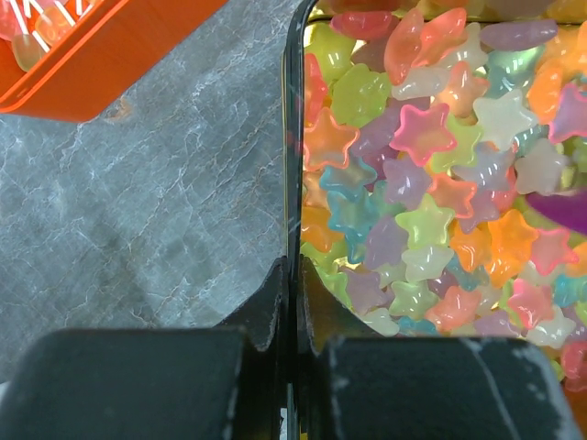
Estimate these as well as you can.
Compute the norm of the vector from the candies at column 431, row 165 to pixel column 227, row 411.
1) 4 in 2) 6 in
Answer:
2
Estimate the distance that separates pixel column 347, row 243 and pixel column 37, row 88.
1) 7 in 2) 3 in 3) 4 in
Answer:
1
distance camera pixel column 447, row 19
1) 10 in 2) 5 in 3) 17 in 4) 3 in
Answer:
2
Is the candies at column 431, row 165 out past 12 in from the camera?
1) No 2) Yes
Answer:
1
Can you measure pixel column 426, row 326 to pixel column 319, row 147?
1) 6 in 2) 4 in
Answer:
2
Tell me how far into the scene pixel column 347, row 243 sits, measured from the camera.
1) 4 in 2) 13 in 3) 9 in 4) 6 in
Answer:
4
